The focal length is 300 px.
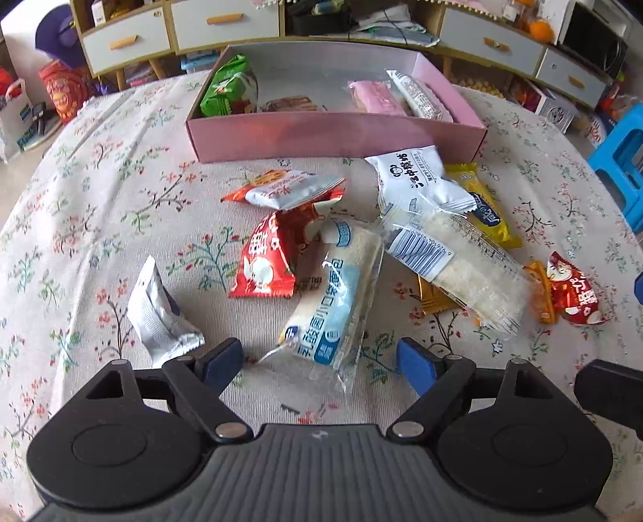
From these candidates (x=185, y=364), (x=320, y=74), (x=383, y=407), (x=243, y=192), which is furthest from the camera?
(x=320, y=74)

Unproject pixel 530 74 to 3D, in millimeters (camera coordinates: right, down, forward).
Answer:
(862, -811, 776)

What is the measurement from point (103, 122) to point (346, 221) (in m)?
0.351

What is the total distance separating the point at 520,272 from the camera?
15.3 cm

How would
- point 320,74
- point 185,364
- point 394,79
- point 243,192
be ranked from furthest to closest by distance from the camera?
1. point 320,74
2. point 394,79
3. point 243,192
4. point 185,364

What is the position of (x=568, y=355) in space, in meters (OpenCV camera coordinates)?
(0.179, 0.060, 0.153)

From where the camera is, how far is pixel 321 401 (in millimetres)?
141

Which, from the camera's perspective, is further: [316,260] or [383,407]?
[316,260]

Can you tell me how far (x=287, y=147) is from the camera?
0.726 ft

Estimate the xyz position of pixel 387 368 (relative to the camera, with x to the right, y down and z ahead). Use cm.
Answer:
(3.7, 5.1, 15.1)

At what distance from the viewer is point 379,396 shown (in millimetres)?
142

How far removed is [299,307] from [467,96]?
0.390m

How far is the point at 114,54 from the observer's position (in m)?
0.671

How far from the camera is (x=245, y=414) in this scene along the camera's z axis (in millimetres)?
136

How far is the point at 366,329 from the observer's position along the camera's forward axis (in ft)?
0.534

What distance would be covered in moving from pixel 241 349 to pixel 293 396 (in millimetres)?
35

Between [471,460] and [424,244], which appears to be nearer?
[471,460]

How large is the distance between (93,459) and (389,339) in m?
0.149

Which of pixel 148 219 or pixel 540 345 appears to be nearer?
pixel 540 345

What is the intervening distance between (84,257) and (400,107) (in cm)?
29.6

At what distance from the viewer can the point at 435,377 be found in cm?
9.9

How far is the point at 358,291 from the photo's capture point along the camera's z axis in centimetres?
14.8

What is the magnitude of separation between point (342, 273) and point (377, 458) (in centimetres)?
10.9
